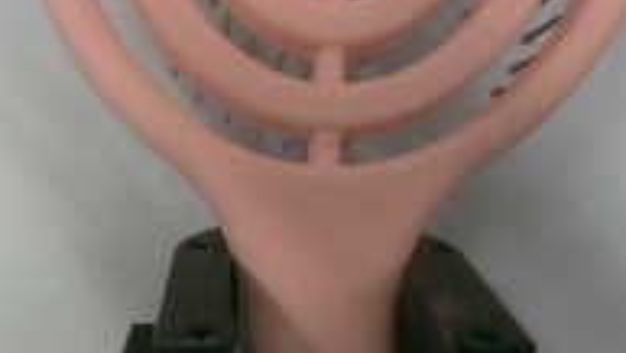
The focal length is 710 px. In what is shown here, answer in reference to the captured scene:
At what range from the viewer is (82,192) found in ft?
0.386

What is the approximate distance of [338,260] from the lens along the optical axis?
0.075 m

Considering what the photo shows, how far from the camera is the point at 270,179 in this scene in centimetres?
7.3

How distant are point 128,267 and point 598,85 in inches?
3.55

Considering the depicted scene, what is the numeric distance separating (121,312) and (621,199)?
0.296ft

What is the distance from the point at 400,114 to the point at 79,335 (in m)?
0.070

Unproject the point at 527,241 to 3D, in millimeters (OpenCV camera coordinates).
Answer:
(37, 12, 127)

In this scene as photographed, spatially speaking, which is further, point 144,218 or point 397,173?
point 144,218

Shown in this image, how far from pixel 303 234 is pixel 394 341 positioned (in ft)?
0.054

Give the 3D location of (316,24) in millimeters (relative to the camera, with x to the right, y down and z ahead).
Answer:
(0, -15, 71)

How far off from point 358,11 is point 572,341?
8.0 cm

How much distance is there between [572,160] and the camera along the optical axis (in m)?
0.132

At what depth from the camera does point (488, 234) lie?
12.7 centimetres

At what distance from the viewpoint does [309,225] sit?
7.4cm

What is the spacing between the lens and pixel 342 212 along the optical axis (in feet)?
0.245

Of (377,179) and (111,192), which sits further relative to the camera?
(111,192)

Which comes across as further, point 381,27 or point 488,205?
point 488,205

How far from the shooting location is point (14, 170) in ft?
0.384

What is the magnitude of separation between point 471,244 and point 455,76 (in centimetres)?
6.0

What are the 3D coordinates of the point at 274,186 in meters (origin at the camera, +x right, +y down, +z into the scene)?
(-0.004, 0.001, 0.073)

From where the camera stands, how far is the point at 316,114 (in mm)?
71
